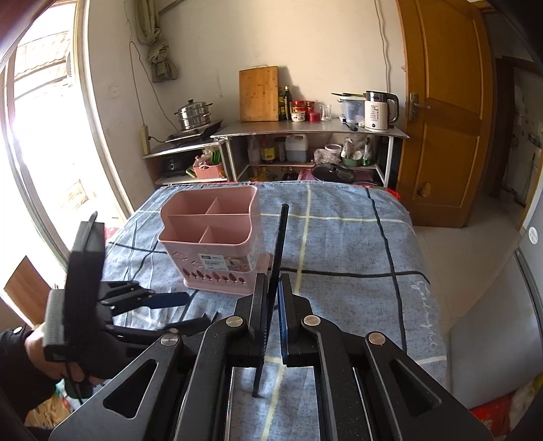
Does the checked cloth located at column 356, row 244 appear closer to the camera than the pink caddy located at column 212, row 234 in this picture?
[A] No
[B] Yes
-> [A]
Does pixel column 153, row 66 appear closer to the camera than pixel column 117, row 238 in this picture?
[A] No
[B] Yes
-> [A]
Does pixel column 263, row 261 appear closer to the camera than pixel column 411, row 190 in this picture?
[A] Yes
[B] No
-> [A]
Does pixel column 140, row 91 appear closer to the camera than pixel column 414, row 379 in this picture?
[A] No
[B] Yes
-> [A]
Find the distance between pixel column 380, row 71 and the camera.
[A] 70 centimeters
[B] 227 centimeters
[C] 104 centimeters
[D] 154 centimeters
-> [C]
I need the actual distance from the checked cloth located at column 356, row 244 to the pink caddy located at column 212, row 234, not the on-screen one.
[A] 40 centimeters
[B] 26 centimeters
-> [B]
